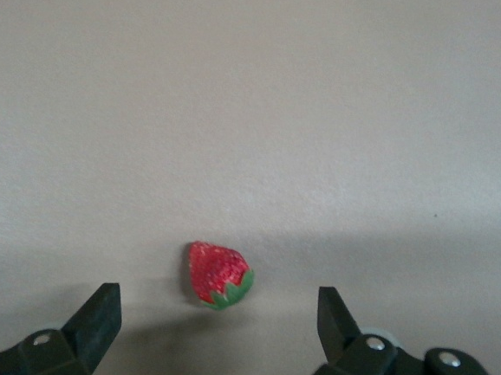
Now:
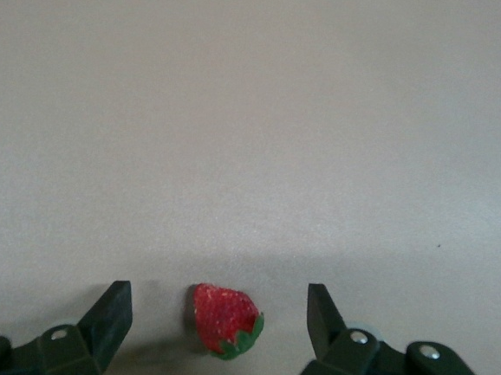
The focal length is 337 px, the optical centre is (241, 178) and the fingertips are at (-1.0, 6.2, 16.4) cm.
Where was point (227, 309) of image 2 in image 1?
[218, 264]
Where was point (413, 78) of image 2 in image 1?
[420, 46]
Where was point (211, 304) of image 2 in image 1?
[204, 259]
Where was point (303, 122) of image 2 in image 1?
[303, 91]
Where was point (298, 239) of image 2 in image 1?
[292, 204]
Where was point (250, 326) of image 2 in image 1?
[239, 279]
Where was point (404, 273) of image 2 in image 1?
[398, 240]
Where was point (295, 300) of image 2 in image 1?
[286, 261]
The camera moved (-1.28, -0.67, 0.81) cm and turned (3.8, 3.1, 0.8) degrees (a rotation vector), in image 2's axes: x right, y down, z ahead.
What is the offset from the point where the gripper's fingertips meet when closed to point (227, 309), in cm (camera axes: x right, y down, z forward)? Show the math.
In image 1: (218, 264)
Lens distortion: small
Without the rotation = (218, 264) rotated by (-3.8, -3.1, -0.8) degrees = (200, 289)
Shift in x = 200 - 227 = -27 px
Pixels from centre = 200 - 241 = -41 px
Depth = (focal length × move right - pixels from centre × move ahead) / shift = (337 × (-1.28) - (-41) × 0.81) / (-27) = (-431.36 - (-33.21)) / (-27) = -398.15 / (-27) = 14.7 cm
Right of the camera = (x - centre x) × depth / focal length = (227 - 241) × 14.7 / 337 = -0.6 cm
Down from the camera = (y - centre y) × depth / focal length = (309 - 178) × 14.7 / 337 = 5.7 cm
From the fingertips = (right, down, depth) - fingertips = (-0.6, 5.7, 14.7) - (-1.0, 6.2, 16.4) = (0.4, -0.5, -1.7) cm
Is that point where the fingertips would close? yes
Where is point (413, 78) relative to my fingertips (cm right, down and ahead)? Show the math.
In image 1: (420, 46)
Lens distortion: small
Without the rotation = (420, 46) rotated by (-3.8, -3.1, -0.8) degrees = (392, 72)
Shift in x = 392 - 413 = -21 px
Pixels from centre = 392 - 241 = 151 px
Depth = (focal length × move right - pixels from centre × move ahead) / shift = (337 × (-1.28) - 151 × 0.81) / (-21) = (-431.36 - 122.31) / (-21) = -553.67 / (-21) = 26.4 cm
Right of the camera ≈ 13.7 cm
Down from the camera ≈ -7.9 cm
From the fingertips = (right, down, depth) - fingertips = (13.7, -7.9, 26.4) - (-1.0, 6.2, 16.4) = (14.7, -14.1, 10.0) cm
Is that point where the fingertips would close? no
